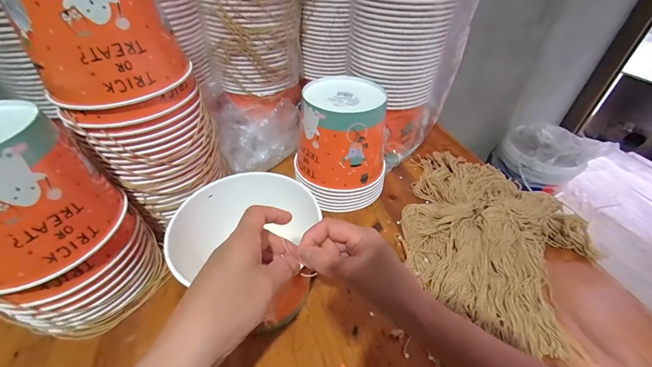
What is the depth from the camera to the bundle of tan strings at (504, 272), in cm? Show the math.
Opposite edges: (418, 165), (599, 254)
Actual span across the line of sight ≈ 32.2 cm
Span in the image = √((599 − 418)² + (254 − 165)²) = 202 px
Focal length ≈ 290 px
Depth = focal length × actual span / span in the image = 290 × 32.2 / 202 = 46.2 cm
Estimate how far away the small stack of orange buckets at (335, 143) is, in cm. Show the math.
Opposite edges: (341, 75), (338, 212)
Actual span across the line of sight ≈ 23.5 cm
Span in the image = √((341 − 338)² + (212 − 75)²) = 137 px
Depth = focal length × actual span / span in the image = 290 × 23.5 / 137 = 49.7 cm
